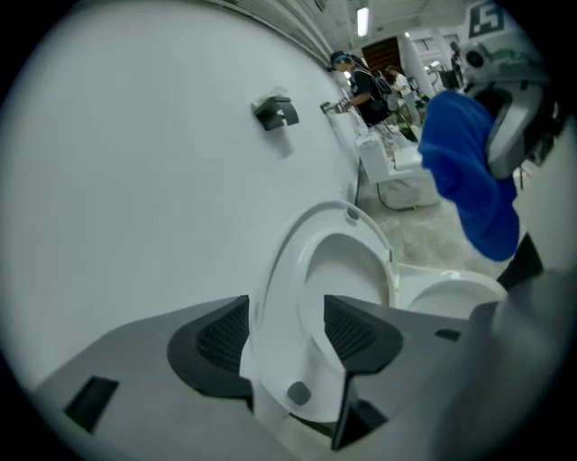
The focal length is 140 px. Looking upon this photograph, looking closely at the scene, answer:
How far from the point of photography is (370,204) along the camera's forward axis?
127.5 cm

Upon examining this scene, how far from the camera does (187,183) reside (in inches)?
10.76

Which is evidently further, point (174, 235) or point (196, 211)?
point (196, 211)

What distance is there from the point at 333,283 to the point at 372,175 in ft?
3.43

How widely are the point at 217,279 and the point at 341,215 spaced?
314 millimetres

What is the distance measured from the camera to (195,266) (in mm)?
271

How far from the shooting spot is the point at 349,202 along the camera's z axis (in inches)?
45.64

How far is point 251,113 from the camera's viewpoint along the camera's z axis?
431mm

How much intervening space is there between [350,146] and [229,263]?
6.563 ft

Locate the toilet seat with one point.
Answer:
[272,289]

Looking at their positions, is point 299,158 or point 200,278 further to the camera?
point 299,158

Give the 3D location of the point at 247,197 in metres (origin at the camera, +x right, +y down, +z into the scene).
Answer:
(-0.125, -0.099, 0.398)

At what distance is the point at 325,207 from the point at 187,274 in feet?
1.03

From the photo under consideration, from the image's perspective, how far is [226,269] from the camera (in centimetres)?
32.5

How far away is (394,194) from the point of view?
3.291 ft

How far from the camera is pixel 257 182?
1.411ft

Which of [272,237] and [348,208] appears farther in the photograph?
[272,237]

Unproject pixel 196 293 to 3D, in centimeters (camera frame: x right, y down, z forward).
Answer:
(-21.1, 14.6, 26.3)
